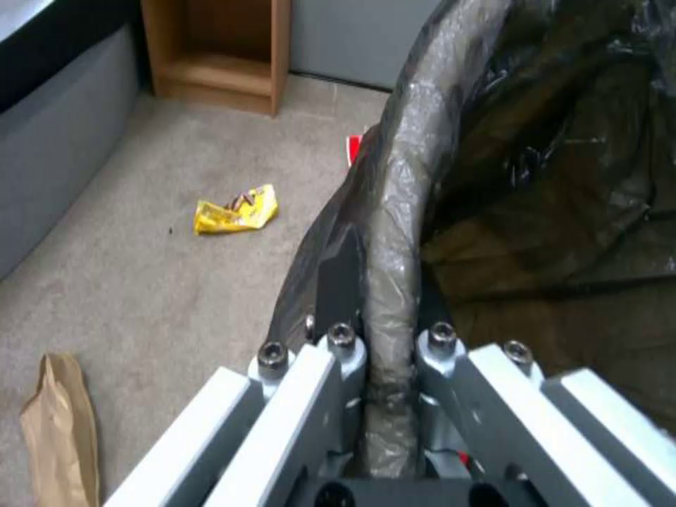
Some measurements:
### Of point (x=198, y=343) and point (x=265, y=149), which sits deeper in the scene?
Point (x=265, y=149), I'd say.

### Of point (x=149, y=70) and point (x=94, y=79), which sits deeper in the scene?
Point (x=149, y=70), I'd say.

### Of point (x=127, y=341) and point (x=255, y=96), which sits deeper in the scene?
Point (x=255, y=96), I'd say.

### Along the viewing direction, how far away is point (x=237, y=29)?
I'd say 48.1 inches.

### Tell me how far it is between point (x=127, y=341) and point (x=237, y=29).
Roughly 38.1 inches.

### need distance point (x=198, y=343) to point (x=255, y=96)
My estimate is 27.2 inches.

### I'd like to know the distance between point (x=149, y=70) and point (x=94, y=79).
About 14.5 inches apart.

